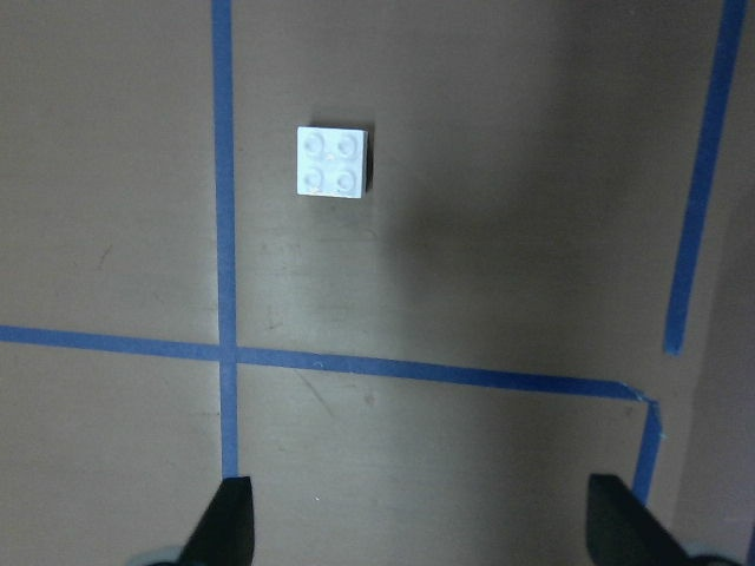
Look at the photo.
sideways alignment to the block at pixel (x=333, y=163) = Left 3.6 cm
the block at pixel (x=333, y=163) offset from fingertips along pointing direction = 11.7 cm
